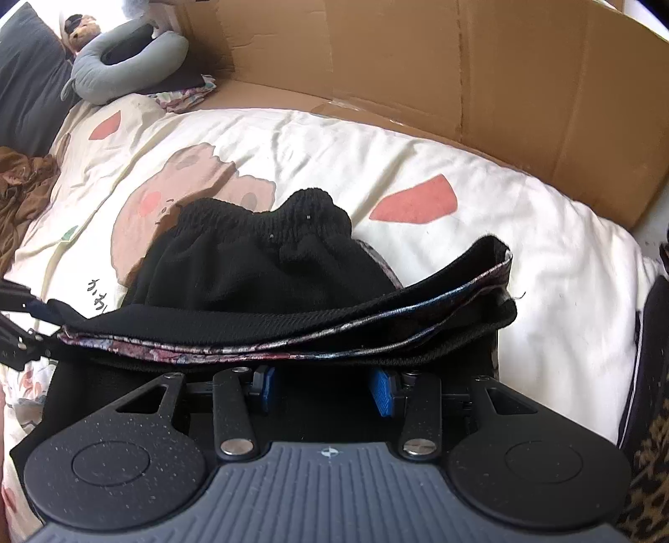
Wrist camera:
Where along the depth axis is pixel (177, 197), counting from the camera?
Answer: The distance between the lens and pixel (177, 197) is 31.0 centimeters.
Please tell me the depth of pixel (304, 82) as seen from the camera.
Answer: Pixel (304, 82) sits 43.6 centimeters from the camera.
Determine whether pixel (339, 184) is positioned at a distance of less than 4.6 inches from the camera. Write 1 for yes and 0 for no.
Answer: 0
